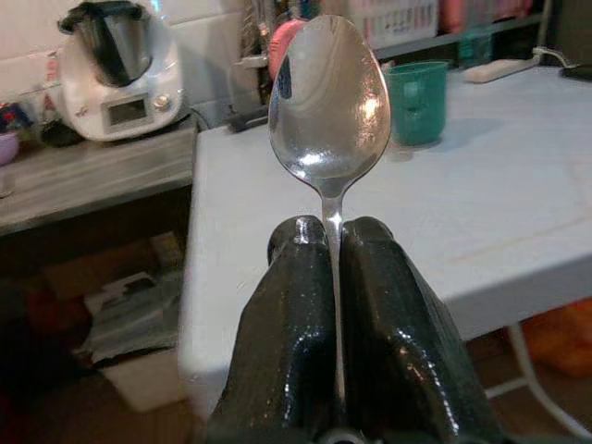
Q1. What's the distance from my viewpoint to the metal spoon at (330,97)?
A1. about 11.8 cm

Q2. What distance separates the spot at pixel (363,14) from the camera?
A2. about 88.4 cm

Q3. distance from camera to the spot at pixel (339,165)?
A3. about 11.6 cm

